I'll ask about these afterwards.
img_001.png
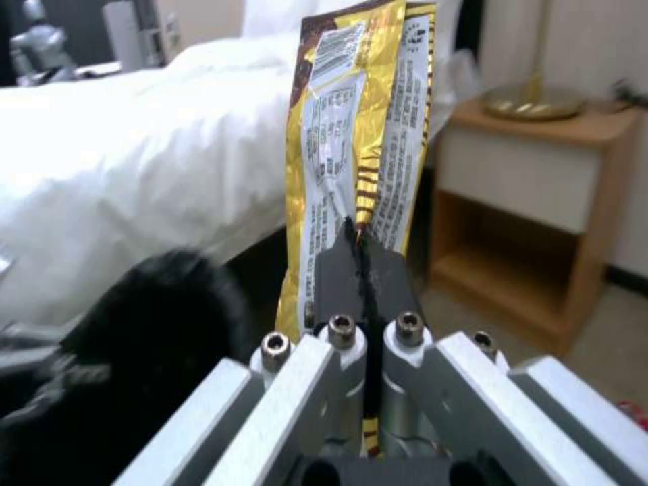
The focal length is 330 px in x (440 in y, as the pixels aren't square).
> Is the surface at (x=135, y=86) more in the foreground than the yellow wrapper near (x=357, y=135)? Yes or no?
No.
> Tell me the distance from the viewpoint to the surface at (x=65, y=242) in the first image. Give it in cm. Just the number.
46.4
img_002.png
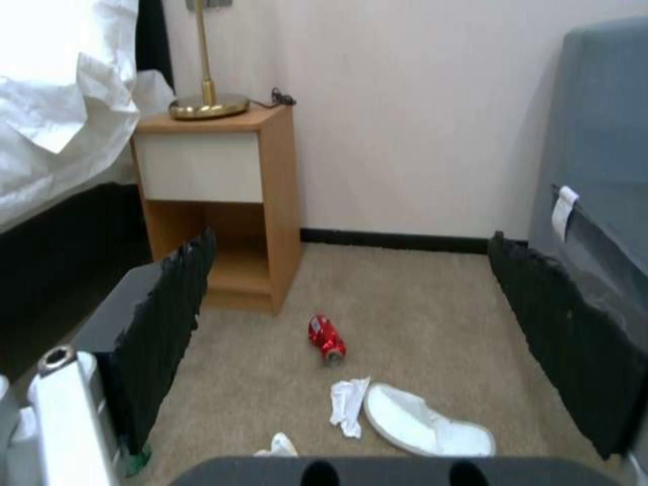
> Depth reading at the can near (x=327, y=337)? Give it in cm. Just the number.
86.9
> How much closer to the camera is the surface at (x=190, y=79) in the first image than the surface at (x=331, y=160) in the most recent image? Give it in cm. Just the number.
19.0
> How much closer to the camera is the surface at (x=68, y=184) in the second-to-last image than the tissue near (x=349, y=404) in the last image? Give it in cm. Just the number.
28.3
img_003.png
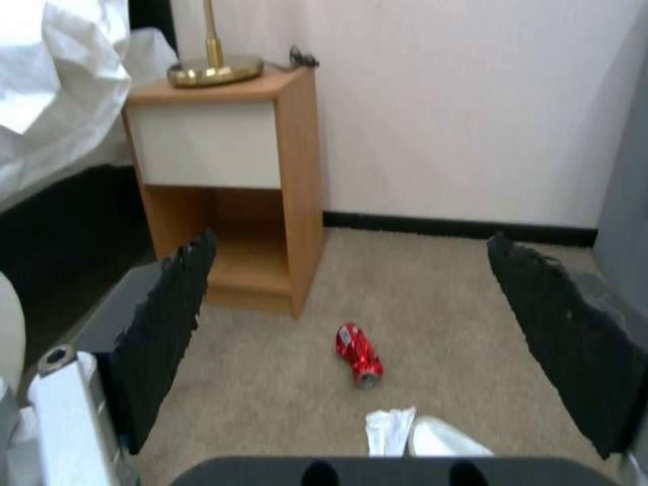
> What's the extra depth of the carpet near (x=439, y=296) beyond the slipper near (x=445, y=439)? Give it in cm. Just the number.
32.9
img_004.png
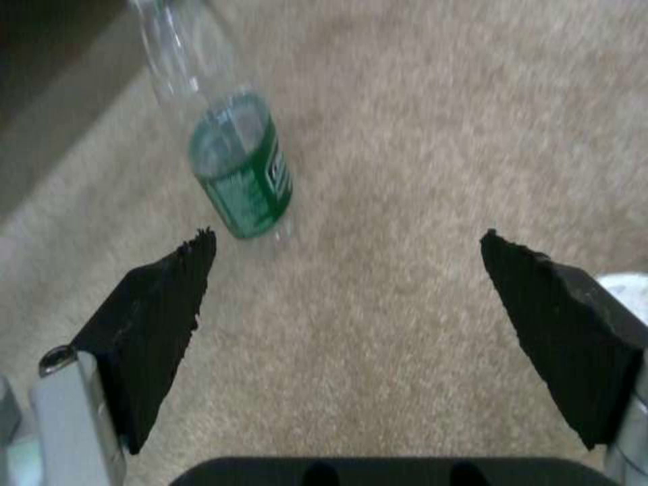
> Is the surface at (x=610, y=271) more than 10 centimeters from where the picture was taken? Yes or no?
Yes.
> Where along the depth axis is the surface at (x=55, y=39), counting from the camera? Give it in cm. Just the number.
53.6
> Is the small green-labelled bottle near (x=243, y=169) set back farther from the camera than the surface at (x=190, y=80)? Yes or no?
Yes.
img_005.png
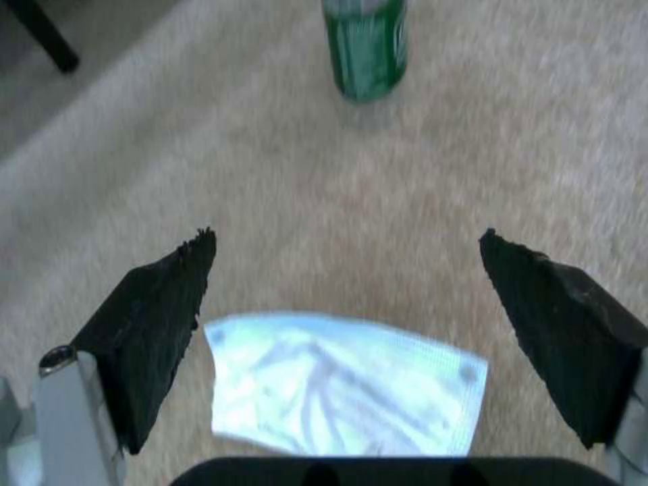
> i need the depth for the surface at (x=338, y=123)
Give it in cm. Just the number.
29.1
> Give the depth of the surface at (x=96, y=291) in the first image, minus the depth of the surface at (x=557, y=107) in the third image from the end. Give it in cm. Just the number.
-39.2
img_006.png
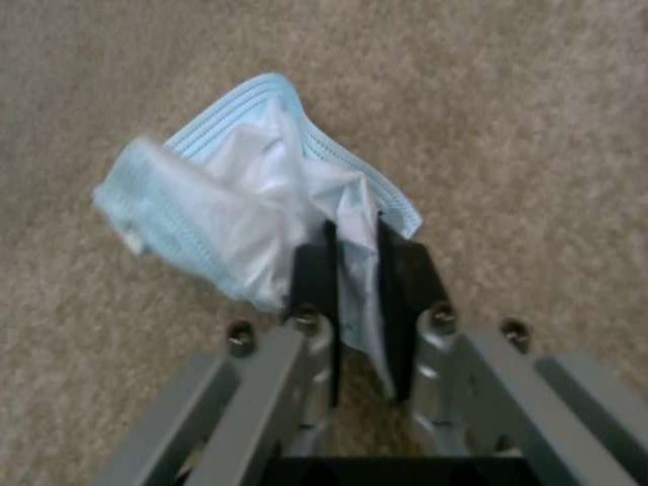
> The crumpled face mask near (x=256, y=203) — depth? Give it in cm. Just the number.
12.4
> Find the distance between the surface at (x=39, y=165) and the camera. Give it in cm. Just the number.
17.0
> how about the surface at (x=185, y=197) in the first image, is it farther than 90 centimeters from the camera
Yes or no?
No.
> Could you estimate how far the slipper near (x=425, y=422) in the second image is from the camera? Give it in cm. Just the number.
67.9
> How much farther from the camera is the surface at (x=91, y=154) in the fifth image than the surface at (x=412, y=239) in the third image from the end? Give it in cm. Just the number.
8.8
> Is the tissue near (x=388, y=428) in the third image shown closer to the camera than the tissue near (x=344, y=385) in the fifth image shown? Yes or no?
No.
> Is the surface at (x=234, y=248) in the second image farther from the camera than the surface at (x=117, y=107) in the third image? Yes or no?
Yes.
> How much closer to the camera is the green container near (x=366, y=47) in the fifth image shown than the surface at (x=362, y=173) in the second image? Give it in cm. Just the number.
97.6
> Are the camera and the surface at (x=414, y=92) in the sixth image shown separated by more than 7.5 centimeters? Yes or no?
Yes.
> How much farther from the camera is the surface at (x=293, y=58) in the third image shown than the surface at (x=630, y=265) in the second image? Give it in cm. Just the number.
35.0
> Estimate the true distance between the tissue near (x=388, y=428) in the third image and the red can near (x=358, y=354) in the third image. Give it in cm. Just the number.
13.4
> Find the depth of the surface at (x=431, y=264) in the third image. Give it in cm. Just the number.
100.1
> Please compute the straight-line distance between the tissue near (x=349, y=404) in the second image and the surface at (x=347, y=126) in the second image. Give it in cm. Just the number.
72.2
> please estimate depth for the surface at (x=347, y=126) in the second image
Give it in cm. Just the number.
116.9
